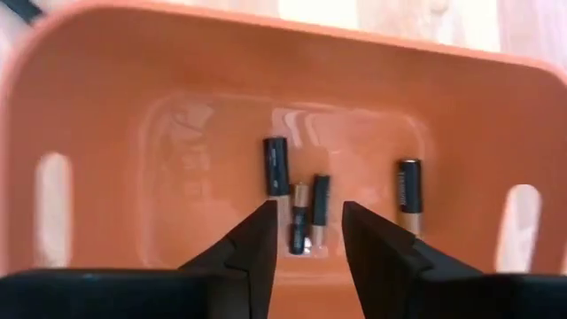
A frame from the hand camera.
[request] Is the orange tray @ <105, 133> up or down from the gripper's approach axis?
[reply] up
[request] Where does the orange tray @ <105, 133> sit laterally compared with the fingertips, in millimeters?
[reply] left: 96 mm
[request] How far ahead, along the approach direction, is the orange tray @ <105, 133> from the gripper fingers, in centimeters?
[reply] 3.6 cm
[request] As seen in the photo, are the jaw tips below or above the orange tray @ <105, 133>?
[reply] below
